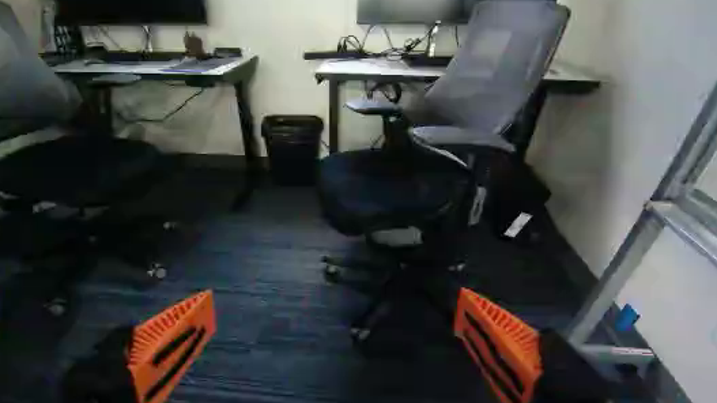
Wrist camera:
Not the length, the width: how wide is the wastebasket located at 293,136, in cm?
I'd put it at 32.1cm.
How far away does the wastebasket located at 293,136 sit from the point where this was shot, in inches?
Close to 79.1in.
